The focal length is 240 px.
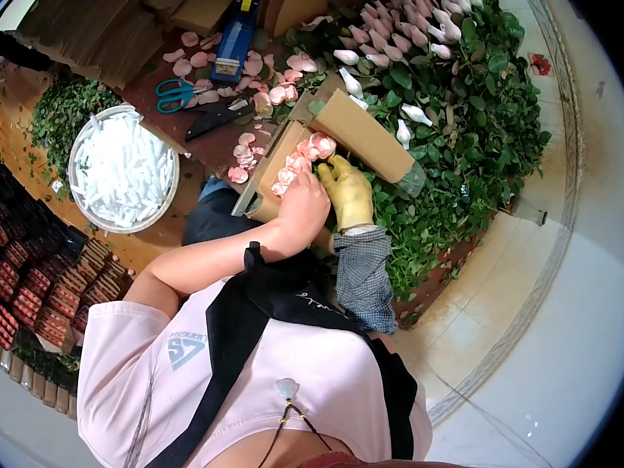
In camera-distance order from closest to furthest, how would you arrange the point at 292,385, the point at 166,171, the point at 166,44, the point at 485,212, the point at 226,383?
the point at 226,383, the point at 292,385, the point at 166,44, the point at 485,212, the point at 166,171

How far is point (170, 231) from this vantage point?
1326 millimetres

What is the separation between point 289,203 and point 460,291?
1.13 m

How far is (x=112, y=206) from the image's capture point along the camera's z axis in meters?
0.78

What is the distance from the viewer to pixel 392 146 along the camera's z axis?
397 mm

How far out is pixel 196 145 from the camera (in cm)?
45.2

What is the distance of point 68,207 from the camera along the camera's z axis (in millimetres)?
951

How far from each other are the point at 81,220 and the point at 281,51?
152.9cm

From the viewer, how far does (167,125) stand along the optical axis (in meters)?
0.41

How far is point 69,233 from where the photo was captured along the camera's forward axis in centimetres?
94.8

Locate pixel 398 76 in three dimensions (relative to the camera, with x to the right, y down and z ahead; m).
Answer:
(0.195, -0.333, 0.410)

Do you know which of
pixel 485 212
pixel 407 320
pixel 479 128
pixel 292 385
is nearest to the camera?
pixel 292 385

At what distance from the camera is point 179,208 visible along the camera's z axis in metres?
1.30

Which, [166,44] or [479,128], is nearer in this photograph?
[166,44]

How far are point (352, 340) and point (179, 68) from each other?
22.62 inches

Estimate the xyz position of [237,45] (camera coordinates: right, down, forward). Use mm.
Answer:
(-136, -379, 353)

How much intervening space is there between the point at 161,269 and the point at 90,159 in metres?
0.86

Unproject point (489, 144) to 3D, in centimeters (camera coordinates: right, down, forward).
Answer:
(56.3, -27.1, 55.9)

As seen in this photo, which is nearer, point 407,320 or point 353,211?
point 353,211

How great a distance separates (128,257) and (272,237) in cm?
147.1

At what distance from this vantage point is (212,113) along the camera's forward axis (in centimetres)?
42.2

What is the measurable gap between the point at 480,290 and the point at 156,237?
6.159 feet

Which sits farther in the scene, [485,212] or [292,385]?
[485,212]
